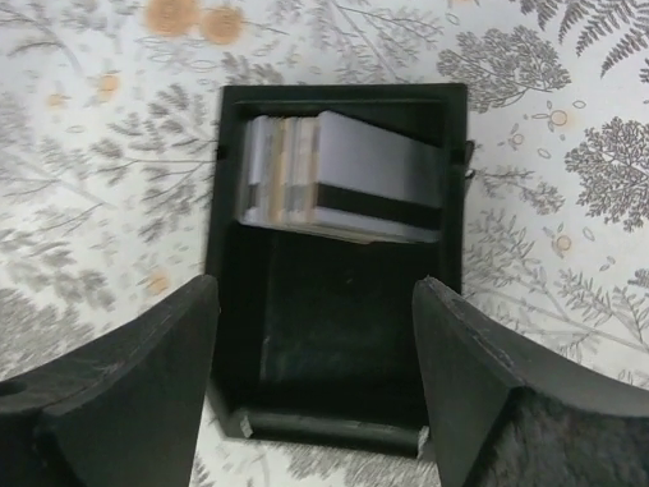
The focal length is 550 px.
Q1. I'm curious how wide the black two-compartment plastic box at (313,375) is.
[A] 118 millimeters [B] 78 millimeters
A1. [A] 118 millimeters

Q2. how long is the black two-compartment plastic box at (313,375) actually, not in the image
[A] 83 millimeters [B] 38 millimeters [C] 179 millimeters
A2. [C] 179 millimeters

